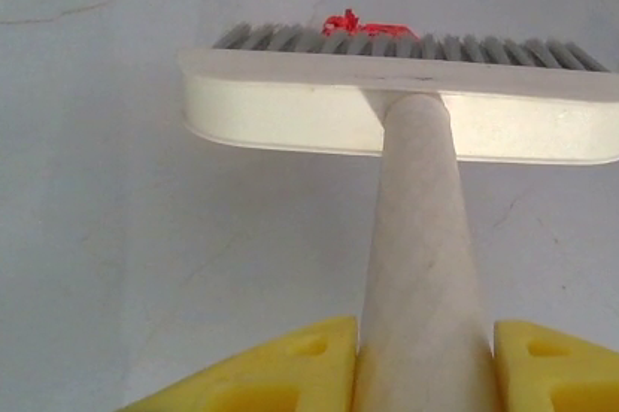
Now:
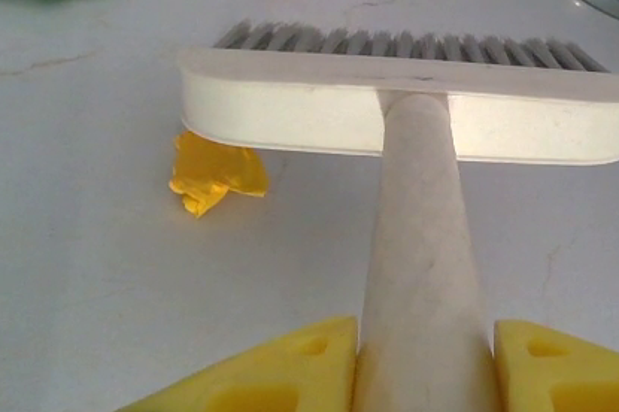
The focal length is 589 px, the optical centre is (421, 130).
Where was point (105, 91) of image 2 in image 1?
[126, 31]
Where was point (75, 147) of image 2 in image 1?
[111, 75]
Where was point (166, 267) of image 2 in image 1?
[204, 162]
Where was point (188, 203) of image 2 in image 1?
hidden
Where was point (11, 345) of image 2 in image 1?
[94, 222]
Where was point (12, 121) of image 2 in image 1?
[56, 58]
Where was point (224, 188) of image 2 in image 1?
hidden
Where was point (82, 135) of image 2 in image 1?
[115, 66]
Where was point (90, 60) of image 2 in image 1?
[108, 7]
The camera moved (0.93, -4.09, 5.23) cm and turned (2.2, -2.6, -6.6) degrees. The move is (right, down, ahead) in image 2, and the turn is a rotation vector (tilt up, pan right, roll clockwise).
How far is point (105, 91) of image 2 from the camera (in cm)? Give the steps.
In image 1: (126, 31)
Lens distortion: small
Corrected for the turn = (126, 31) rotated by (-2.2, 2.6, 6.6) degrees = (172, 25)
Shift in x = 172 - 105 = 67 px
Pixels from centre = 172 - 421 = -249 px
Depth = (focal length · move right - pixels from centre · move ahead) / shift = (589 · 0.93 - (-249) · 5.23) / 67 = (547.77 - (-1302.27)) / 67 = 1850.04 / 67 = 27.6 cm
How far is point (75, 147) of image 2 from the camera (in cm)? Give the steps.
In image 1: (111, 75)
Lens distortion: small
Corrected for the turn = (111, 75) rotated by (-2.2, 2.6, 6.6) degrees = (152, 66)
Shift in y = 66 - 147 = -81 px
Pixels from centre = 66 - 130 = -64 px
Depth = (focal length · move down - pixels from centre · move ahead) / shift = (589 · (-4.09) - (-64) · 5.23) / (-81) = (-2409.01 - (-334.72)) / (-81) = -2074.29 / (-81) = 25.6 cm
